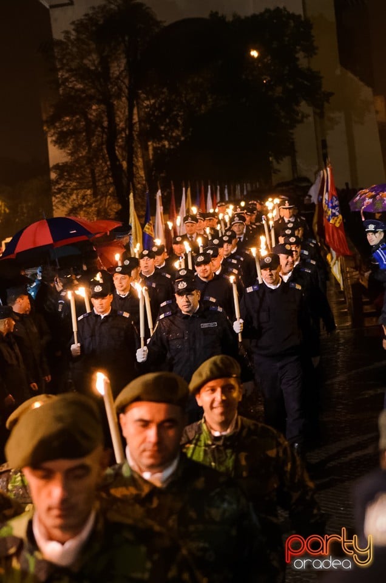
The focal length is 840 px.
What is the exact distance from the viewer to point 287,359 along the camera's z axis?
7.79 m

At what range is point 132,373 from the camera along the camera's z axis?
8.46 meters

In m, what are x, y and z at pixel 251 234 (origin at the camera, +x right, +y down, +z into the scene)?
(1.11, -1.08, 15.98)

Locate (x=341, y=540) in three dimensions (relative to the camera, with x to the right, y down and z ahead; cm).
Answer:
(75, 126, 425)

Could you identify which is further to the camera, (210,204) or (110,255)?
(210,204)

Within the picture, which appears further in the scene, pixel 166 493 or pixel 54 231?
pixel 54 231

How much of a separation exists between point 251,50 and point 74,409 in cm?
3877

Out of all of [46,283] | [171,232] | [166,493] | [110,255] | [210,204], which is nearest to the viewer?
[166,493]

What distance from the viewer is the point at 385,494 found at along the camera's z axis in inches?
103

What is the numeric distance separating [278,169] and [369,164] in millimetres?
6578

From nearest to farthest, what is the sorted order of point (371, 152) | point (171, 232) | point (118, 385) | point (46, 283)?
point (118, 385) < point (46, 283) < point (171, 232) < point (371, 152)

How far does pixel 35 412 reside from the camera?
2588 millimetres

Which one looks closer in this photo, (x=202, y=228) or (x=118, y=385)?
(x=118, y=385)

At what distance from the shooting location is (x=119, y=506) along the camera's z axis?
264 centimetres

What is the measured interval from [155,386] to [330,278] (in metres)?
19.9

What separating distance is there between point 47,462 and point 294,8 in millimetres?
44146

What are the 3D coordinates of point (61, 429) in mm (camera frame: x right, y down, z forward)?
(-391, 411, 2504)

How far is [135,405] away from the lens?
10.5 ft

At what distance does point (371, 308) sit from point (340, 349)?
1.97 metres

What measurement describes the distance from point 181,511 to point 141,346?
5.48 meters

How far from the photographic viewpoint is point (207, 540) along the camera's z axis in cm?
290

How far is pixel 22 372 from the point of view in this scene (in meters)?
8.48

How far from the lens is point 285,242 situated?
10.7 meters
